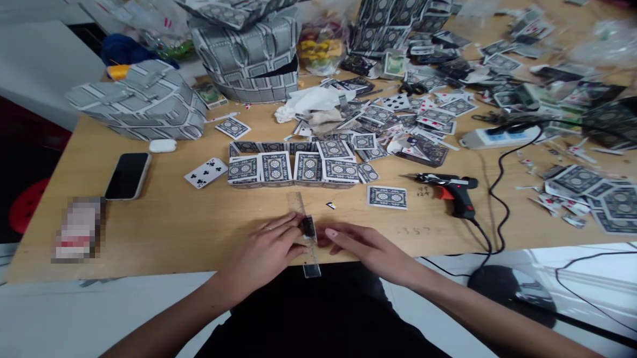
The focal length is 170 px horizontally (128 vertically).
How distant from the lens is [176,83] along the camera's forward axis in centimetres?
30.9

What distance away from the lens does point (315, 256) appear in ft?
1.038

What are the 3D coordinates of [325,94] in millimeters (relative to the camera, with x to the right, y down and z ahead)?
(13, -271, 423)

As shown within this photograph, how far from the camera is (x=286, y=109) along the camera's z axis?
0.399 meters

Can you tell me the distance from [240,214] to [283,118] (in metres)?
0.316

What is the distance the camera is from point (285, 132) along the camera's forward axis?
1.423ft

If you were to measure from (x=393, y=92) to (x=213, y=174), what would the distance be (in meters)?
0.551

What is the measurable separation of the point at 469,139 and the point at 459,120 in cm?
8.1

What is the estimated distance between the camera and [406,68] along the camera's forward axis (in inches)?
21.48

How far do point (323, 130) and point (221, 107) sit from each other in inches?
11.49

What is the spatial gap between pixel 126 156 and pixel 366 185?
739mm

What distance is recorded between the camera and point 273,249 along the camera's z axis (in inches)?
9.17

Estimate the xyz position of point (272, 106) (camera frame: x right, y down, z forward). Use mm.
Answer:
(-125, -259, 445)

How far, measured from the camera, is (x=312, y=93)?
42.2 centimetres

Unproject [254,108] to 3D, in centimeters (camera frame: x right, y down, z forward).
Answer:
(-17.4, -25.4, 43.7)

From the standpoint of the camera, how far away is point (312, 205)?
0.353m

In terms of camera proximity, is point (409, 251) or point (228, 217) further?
point (409, 251)

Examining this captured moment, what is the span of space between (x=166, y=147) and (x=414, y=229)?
0.595m

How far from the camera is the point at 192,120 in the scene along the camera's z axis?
1.119ft
